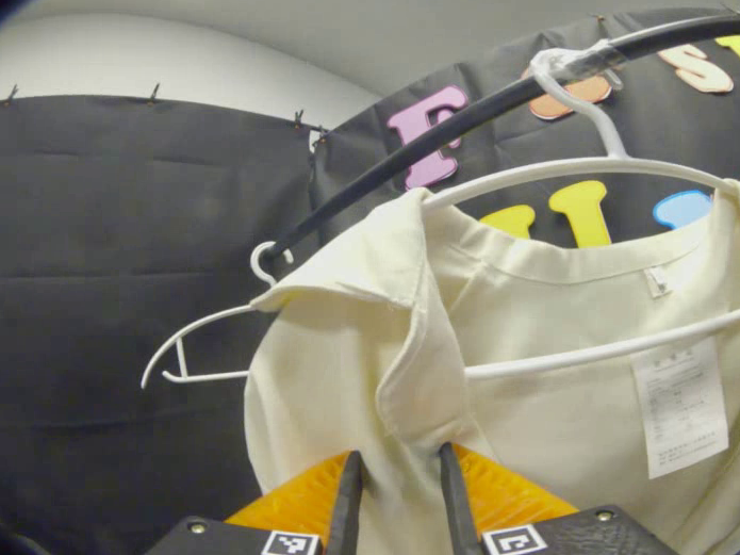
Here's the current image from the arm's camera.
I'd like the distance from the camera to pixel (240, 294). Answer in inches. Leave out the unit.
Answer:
32.0
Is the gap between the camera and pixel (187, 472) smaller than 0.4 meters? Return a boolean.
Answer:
false
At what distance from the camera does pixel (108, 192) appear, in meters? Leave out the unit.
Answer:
0.650
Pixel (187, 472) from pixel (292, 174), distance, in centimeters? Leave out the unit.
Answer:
101.6
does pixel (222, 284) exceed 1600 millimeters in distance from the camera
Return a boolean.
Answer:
false
